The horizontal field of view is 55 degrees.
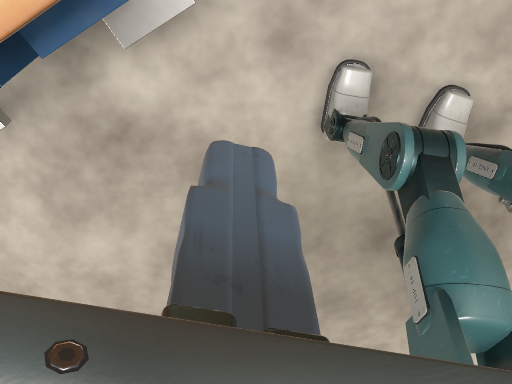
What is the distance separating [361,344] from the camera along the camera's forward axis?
1.659 metres

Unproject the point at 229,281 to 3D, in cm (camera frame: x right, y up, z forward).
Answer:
(-0.5, -1.7, 9.3)

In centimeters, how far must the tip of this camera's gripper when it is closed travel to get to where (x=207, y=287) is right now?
6.7

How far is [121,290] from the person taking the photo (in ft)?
4.904

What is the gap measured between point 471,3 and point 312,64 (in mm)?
373

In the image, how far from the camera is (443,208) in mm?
622

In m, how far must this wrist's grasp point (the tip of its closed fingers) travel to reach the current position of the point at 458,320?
0.450

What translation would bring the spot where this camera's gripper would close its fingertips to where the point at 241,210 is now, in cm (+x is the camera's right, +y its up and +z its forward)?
(0.3, -1.1, -3.6)

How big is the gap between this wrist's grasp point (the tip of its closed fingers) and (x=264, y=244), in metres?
0.050

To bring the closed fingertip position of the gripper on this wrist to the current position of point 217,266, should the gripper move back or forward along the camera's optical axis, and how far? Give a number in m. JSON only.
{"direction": "back", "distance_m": 0.057}

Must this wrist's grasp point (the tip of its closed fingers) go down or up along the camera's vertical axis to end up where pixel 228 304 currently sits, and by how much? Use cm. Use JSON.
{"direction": "down", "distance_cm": 2.6}

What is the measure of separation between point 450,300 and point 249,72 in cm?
77.4

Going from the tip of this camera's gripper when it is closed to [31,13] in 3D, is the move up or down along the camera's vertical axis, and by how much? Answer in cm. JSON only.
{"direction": "up", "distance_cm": 9.2}

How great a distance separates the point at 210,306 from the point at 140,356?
2.8cm

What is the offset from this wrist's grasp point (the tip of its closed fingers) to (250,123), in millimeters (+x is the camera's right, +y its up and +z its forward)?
(-7, 165, 1072)

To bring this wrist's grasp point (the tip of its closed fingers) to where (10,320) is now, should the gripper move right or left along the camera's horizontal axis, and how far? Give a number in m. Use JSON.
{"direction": "left", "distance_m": 0.023}

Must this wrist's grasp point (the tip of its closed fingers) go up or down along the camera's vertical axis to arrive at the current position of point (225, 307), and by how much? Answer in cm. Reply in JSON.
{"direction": "down", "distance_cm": 2.7}

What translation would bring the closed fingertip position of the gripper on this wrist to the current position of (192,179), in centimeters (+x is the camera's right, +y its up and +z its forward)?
(-16.2, 2.7, 114.9)

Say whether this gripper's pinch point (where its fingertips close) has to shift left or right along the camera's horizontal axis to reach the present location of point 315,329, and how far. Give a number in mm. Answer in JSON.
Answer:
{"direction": "right", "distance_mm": 17}

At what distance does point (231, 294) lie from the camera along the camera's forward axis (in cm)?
9.0
